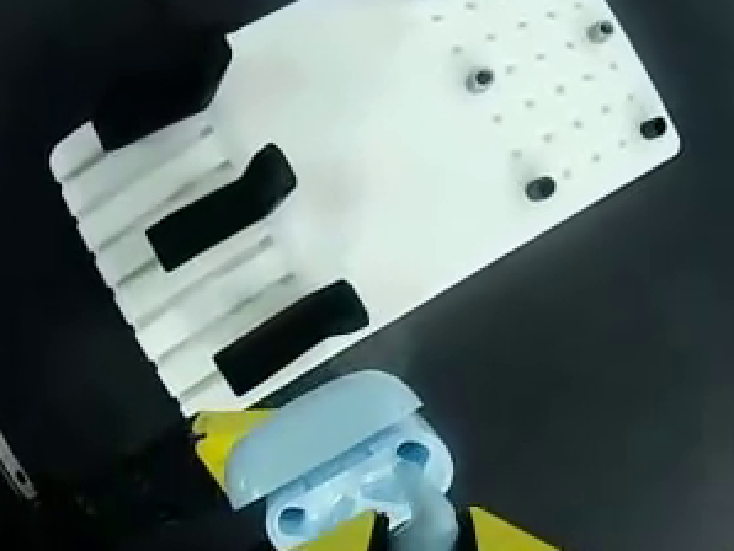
Please compare the point at (387, 254) and the point at (139, 99) and say which is nearer to the camera. Tell me briefly.
Pretty sure it's the point at (139, 99).
How far is the point at (730, 116) from me, looking through this camera? Tell me briefly.
The camera is 25.7 centimetres from the point at (730, 116).
Which one is deeper in the image, the point at (732, 202) or the point at (126, 249)? Tell me briefly.
That would be the point at (732, 202).
How far is the point at (97, 384) from me, looking through this camera? Tell me briefly.
It's roughly 22.9 centimetres from the lens.
Please estimate how far the point at (525, 92) lies from the point at (139, 99). Tell me briefly.
17.9 centimetres or so.
